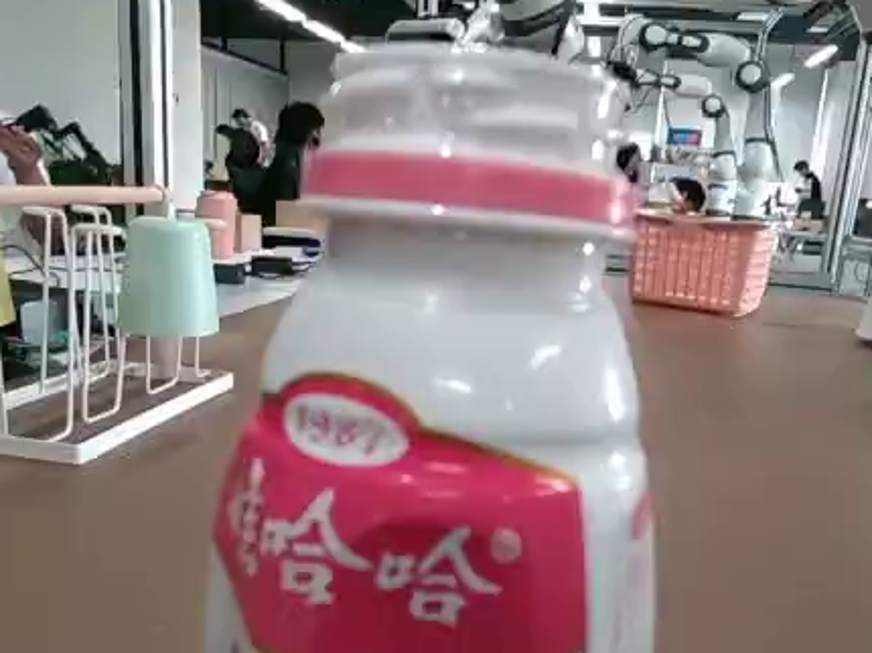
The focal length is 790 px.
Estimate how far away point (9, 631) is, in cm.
34.4
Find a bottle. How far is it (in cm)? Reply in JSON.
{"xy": [426, 621], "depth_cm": 7.8}
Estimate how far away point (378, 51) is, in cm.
8.5
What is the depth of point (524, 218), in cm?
8.0
